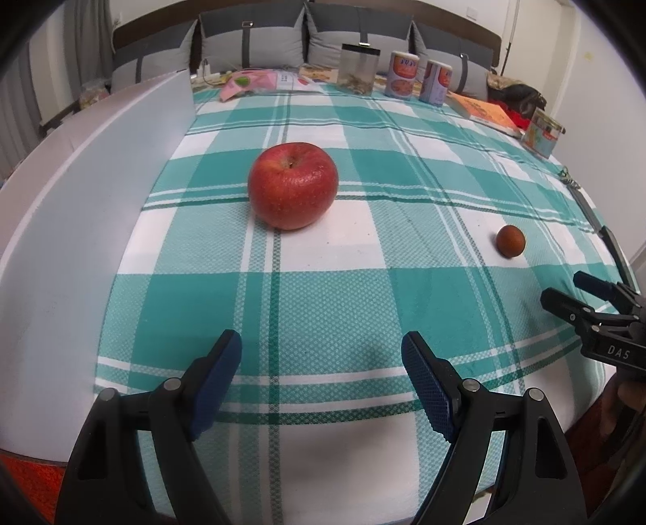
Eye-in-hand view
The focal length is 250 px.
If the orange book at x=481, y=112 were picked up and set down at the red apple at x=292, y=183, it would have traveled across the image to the left.
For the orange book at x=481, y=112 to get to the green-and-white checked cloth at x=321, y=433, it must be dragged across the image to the left.
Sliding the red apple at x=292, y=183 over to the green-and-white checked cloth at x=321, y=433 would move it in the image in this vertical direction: down.
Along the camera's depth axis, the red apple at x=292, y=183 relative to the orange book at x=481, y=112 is closer.
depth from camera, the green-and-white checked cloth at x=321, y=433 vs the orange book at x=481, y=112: closer
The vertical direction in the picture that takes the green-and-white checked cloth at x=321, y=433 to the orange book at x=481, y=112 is up.
